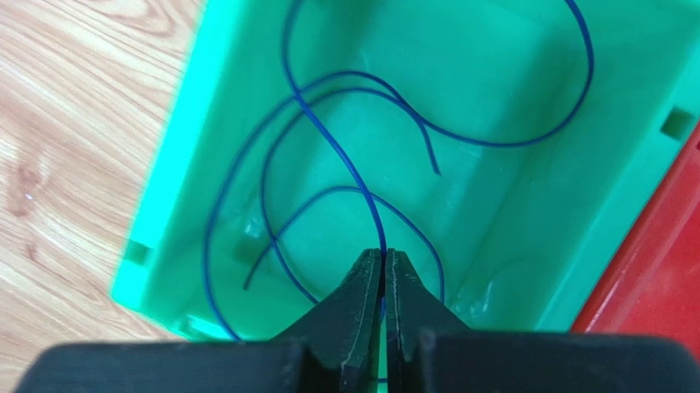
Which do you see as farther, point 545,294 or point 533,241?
point 533,241

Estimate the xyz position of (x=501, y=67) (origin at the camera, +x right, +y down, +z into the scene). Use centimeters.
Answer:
(6.1, -5.1, 17.7)

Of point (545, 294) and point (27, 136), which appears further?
point (27, 136)

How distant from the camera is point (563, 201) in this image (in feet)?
0.45

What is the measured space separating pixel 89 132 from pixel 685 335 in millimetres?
281

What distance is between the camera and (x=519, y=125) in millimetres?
181

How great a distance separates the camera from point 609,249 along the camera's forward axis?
0.12 m

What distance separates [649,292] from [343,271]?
136 millimetres

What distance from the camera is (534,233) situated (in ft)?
0.49

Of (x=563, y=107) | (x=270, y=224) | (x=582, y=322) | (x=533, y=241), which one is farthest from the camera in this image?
(x=270, y=224)

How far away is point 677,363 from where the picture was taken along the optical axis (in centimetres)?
3.1

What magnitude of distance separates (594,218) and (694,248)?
0.11 metres

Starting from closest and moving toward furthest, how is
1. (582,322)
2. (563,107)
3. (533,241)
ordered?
(582,322) → (533,241) → (563,107)

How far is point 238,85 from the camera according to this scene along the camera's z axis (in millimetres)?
131

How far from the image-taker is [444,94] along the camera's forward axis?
0.597 feet

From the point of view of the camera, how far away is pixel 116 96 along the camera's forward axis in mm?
202

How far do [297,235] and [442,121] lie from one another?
0.258 feet

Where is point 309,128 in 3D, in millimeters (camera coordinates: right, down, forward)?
(-16, -28, 189)

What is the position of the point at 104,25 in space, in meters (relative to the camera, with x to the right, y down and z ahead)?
(-0.102, -0.071, 0.196)

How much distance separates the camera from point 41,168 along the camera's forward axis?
213 mm

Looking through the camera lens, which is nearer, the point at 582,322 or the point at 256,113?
the point at 582,322

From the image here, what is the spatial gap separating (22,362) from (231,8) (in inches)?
8.92

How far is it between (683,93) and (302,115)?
0.426 ft
